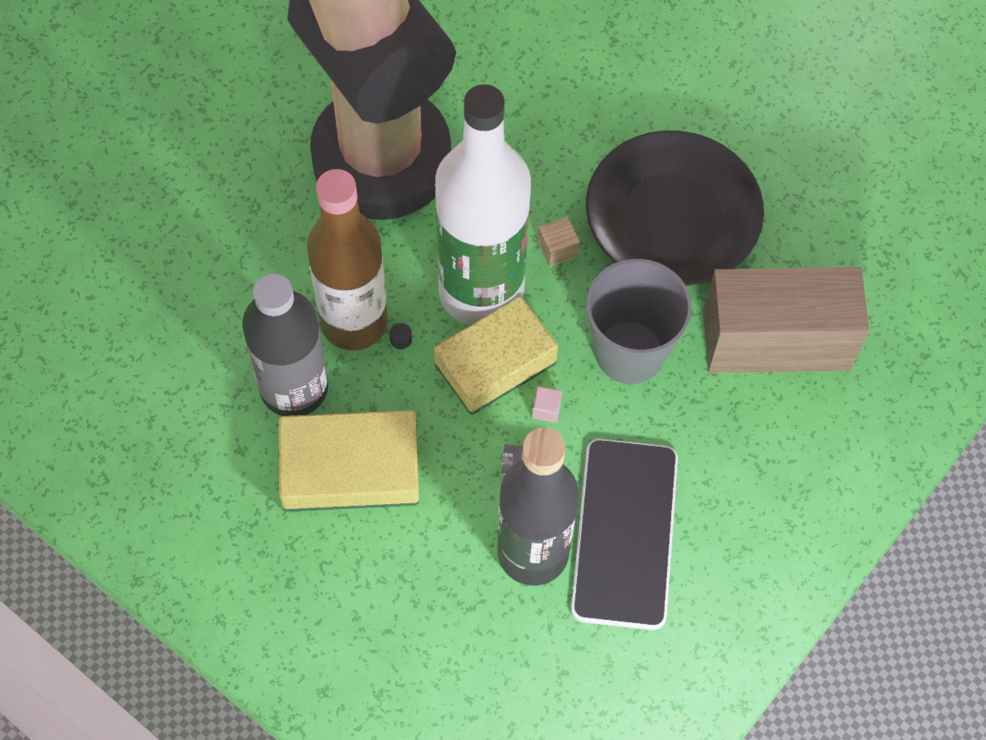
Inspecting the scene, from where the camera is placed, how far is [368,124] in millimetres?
1499

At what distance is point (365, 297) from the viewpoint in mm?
1460

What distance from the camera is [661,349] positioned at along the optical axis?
4.746ft

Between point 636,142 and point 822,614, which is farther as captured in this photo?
point 636,142

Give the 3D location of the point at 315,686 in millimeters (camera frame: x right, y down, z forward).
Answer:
(-142, 254, 1420)

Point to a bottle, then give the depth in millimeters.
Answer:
(347, 266), 1410 millimeters

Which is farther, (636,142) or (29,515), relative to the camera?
(636,142)

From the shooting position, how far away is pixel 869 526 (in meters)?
1.48

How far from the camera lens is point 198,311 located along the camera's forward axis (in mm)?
1558

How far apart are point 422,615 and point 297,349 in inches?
9.52

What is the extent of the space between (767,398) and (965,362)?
0.18 meters

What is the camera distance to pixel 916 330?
1.56 m

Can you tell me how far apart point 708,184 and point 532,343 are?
0.24m

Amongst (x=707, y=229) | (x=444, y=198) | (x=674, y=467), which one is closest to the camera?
(x=444, y=198)

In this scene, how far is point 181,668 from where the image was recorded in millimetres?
2125

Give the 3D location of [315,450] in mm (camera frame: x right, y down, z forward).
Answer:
(-148, 67, 1469)

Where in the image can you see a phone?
(625, 534)

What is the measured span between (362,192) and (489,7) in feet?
0.83

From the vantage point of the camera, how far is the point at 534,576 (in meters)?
1.44
